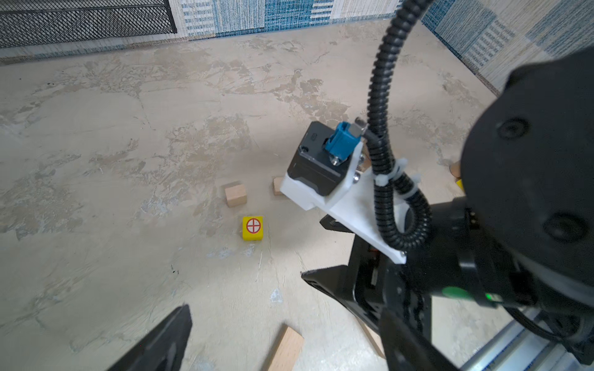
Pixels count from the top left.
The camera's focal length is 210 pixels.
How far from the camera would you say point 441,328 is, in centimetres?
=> 30.1 centimetres
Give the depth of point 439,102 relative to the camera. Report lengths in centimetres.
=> 52.3 centimetres
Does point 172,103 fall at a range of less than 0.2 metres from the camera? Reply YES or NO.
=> NO
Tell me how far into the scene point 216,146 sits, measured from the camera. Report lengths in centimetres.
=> 37.4 centimetres
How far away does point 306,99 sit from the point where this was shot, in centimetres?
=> 45.7 centimetres
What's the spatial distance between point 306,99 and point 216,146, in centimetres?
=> 21.7 centimetres
